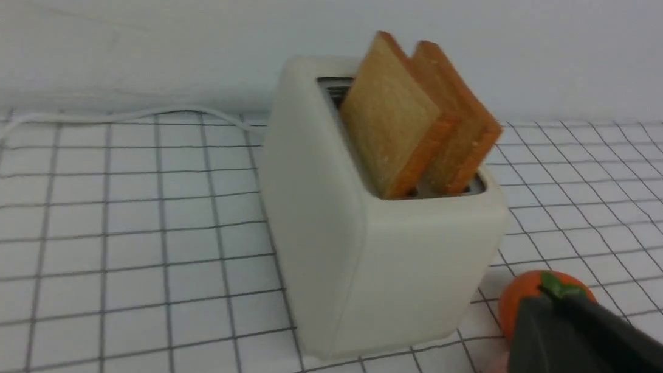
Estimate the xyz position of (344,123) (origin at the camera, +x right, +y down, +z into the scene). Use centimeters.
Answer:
(0.9, -4.7, 40.5)

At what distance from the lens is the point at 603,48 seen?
698 millimetres

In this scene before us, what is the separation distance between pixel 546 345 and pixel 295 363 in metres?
0.345

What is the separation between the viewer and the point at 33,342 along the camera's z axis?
15.26 inches

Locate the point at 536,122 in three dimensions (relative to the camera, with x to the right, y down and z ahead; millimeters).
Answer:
(288, -91, 772)

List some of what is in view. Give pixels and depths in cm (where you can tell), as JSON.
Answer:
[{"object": "white power cord", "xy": [98, 118]}, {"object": "bread machine", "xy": [372, 244], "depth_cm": 31.7}]

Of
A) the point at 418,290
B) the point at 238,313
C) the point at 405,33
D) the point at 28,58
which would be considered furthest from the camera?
the point at 405,33

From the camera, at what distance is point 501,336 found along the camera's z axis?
47.2 cm

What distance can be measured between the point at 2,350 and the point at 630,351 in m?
0.406

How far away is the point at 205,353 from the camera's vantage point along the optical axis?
40.8 centimetres

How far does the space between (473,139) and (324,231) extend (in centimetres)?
10.9

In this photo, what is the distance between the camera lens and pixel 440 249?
0.337 meters

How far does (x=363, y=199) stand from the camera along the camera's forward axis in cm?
33.2

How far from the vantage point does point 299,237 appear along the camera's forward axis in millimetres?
398

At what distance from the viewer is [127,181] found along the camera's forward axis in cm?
52.7

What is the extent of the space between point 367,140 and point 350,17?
0.255 metres

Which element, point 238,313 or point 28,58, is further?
point 28,58

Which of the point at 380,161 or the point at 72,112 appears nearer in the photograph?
the point at 380,161
